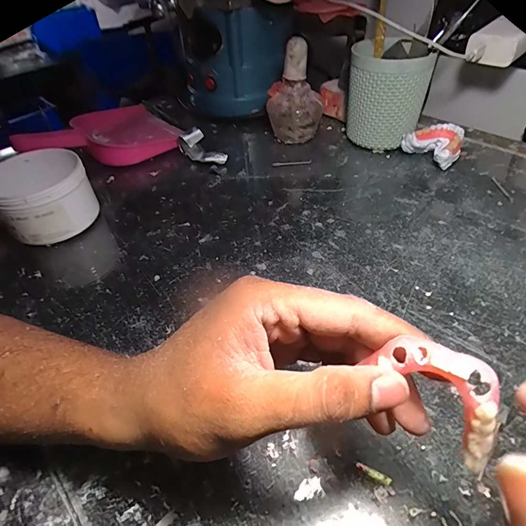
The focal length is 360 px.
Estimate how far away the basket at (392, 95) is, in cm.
45.3
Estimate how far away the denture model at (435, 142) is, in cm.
44.3
